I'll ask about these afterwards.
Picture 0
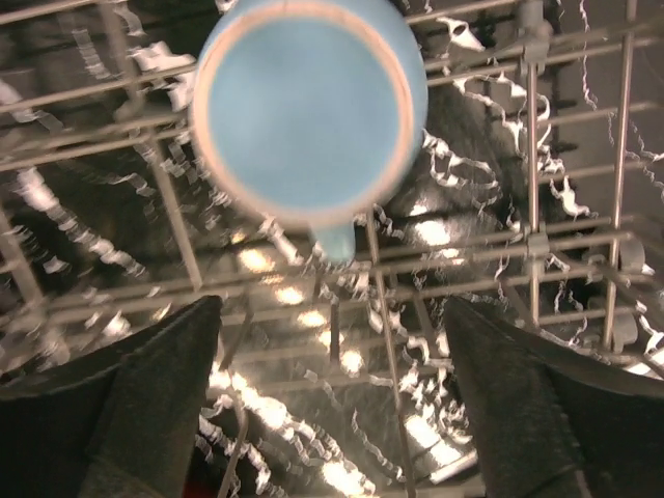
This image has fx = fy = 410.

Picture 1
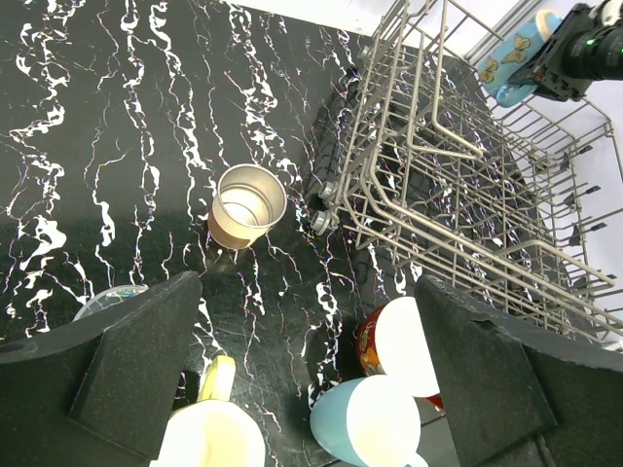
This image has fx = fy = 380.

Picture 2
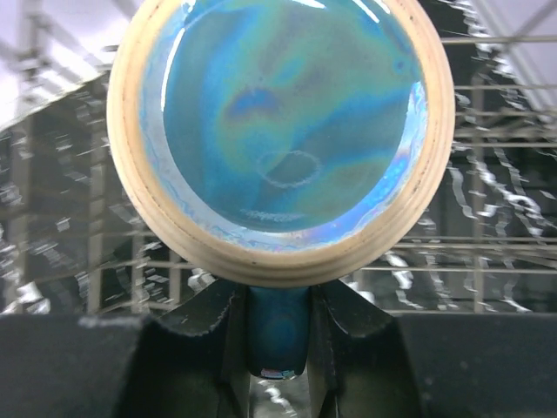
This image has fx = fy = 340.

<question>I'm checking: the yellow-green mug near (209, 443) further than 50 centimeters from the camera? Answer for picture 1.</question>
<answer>No.</answer>
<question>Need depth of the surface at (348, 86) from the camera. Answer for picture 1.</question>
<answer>68.5 centimeters.</answer>
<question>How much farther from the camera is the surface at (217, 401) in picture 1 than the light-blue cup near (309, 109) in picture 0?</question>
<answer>18.2 centimeters.</answer>
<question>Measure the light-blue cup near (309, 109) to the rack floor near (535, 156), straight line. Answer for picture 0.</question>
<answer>14.8 centimeters.</answer>
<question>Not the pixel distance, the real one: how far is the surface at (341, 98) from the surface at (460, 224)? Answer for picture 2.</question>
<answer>31.5 centimeters.</answer>
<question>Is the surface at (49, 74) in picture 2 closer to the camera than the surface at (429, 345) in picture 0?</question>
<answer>No.</answer>
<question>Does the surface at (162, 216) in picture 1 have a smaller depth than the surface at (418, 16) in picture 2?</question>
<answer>No.</answer>
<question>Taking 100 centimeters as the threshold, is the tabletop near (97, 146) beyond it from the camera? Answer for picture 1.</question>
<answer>No.</answer>
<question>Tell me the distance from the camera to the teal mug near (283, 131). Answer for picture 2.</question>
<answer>8.3 centimeters.</answer>
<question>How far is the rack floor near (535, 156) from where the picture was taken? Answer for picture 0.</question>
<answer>20.6 centimeters.</answer>
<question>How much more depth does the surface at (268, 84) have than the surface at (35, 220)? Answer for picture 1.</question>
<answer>21.8 centimeters.</answer>
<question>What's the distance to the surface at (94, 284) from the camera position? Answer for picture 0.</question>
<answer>29.1 centimeters.</answer>
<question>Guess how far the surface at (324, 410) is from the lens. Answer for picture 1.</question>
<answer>39.0 centimeters.</answer>
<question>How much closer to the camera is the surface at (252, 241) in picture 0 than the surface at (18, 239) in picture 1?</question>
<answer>9.6 centimeters.</answer>
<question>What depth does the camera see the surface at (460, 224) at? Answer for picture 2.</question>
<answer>34.6 centimeters.</answer>
